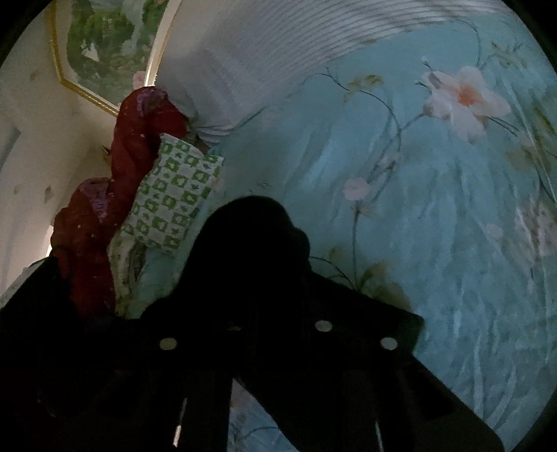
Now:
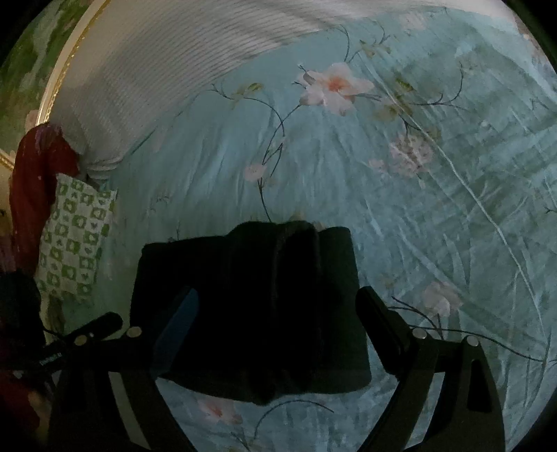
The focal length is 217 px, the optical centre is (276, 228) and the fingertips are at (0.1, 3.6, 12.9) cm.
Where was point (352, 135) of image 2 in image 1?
[477, 177]
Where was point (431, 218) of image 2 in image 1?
[516, 340]
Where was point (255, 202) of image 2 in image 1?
[346, 229]
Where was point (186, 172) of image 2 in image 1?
[288, 165]
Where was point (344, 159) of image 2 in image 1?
[460, 210]
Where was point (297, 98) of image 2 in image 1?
[420, 104]
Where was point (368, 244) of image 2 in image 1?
[438, 339]
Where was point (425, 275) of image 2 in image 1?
[467, 403]
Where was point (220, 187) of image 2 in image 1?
[318, 195]
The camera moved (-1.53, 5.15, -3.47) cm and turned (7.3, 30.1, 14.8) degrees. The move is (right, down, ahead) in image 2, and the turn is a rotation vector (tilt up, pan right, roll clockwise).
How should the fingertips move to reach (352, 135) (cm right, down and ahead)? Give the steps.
Same point in image 1: (477, 177)
Lens distortion: too large to triangulate
Estimated depth ≈ 21.0 cm
Right of the camera ≈ 8.3 cm
Down from the camera ≈ -10.1 cm
From the fingertips = (right, down, depth) − fingertips = (8.3, -10.1, 21.0) − (0.1, 3.6, 12.9) = (8.2, -13.7, 8.1) cm
Would closing now pinch that exact spot? no
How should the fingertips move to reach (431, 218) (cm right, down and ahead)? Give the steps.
Same point in image 1: (516, 340)
Lens distortion: too large to triangulate
Estimated depth ≈ 14.7 cm
Right of the camera ≈ 13.0 cm
Down from the camera ≈ -0.8 cm
From the fingertips = (right, down, depth) − fingertips = (13.0, -0.8, 14.7) − (0.1, 3.6, 12.9) = (12.9, -4.4, 1.8) cm
Would closing now pinch that exact spot? no
